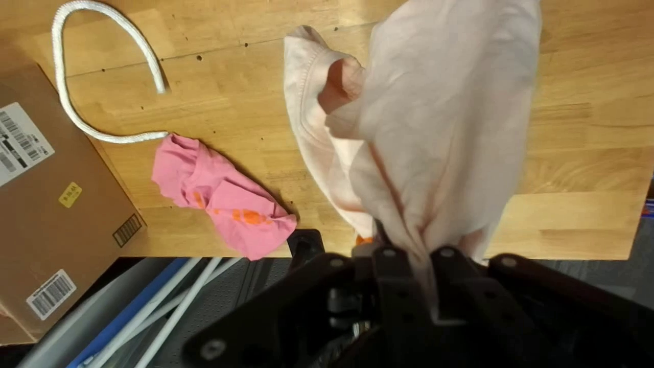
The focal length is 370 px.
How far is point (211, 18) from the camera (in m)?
0.577
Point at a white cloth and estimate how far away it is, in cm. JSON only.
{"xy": [410, 125], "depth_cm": 17.5}
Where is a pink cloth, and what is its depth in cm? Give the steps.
Pixel: (198, 179)
Edge pixels: (157, 148), (281, 243)
Size in pixels = sqrt((281 - 157)**2 + (243 - 148)**2) = 156 px
Actual size ~ 30.8 cm
Depth = focal length * actual size / size in pixels = 370 * 30.8 / 156 = 73.1 cm
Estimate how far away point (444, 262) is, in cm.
12.3
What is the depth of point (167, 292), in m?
1.276
